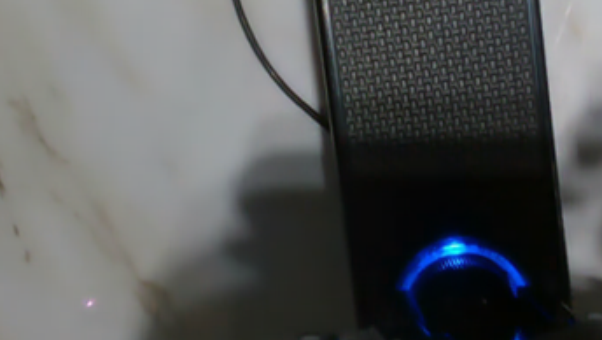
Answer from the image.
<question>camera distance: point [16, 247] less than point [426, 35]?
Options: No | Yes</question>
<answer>No</answer>
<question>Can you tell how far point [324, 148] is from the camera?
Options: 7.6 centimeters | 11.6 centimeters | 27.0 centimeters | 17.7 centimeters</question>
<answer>27.0 centimeters</answer>
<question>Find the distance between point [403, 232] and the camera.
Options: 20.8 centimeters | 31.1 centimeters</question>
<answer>20.8 centimeters</answer>
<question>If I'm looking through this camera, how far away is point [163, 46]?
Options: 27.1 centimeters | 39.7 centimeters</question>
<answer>27.1 centimeters</answer>
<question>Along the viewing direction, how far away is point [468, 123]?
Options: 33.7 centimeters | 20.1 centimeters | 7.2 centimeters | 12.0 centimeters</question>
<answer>20.1 centimeters</answer>
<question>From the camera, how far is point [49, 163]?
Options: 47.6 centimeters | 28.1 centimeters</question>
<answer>28.1 centimeters</answer>
